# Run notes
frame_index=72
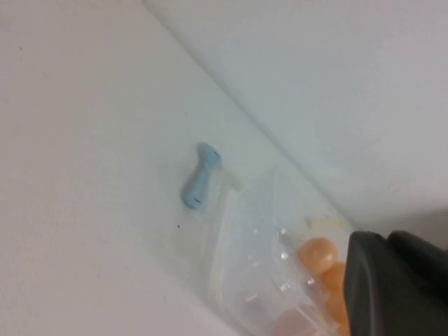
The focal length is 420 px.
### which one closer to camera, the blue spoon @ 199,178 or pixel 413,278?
pixel 413,278

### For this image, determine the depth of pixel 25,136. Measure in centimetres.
30.8 centimetres

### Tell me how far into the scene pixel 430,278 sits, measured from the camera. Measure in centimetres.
8.7 centimetres

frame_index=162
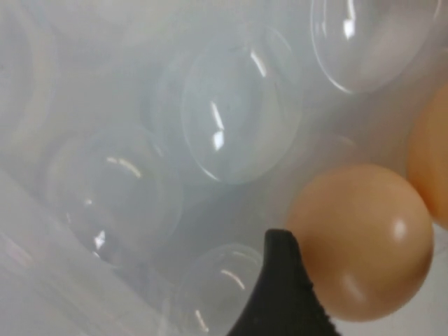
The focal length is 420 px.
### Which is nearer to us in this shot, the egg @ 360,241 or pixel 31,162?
the egg @ 360,241

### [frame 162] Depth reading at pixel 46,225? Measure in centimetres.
16.2 centimetres

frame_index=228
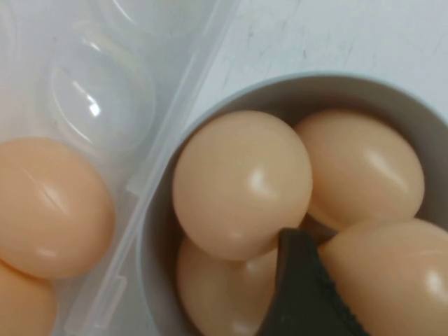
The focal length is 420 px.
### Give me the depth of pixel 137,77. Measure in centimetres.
17.6 centimetres

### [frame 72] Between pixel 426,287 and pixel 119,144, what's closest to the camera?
pixel 426,287

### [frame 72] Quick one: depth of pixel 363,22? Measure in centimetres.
66.2 centimetres

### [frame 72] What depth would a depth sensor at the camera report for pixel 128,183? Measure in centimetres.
36.9 centimetres

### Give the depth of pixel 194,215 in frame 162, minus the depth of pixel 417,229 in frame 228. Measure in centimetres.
4.7 centimetres

